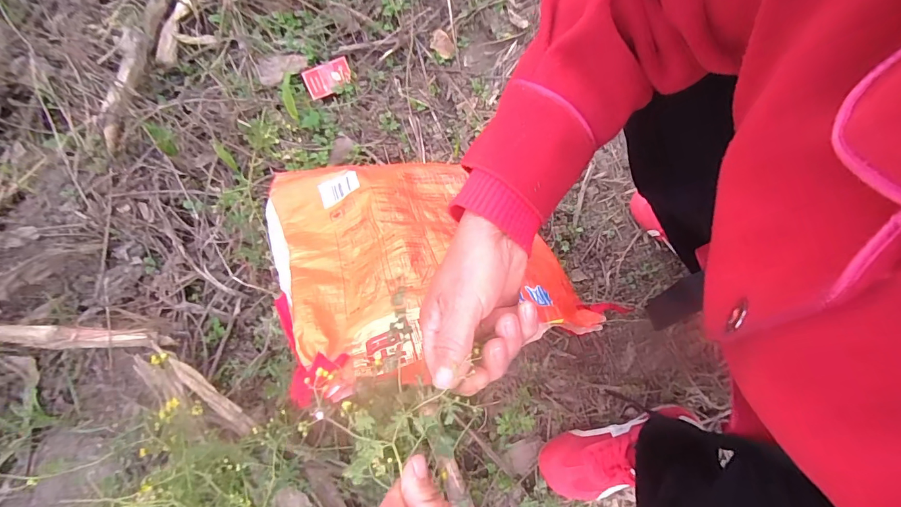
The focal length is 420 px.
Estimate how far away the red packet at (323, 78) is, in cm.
77.7
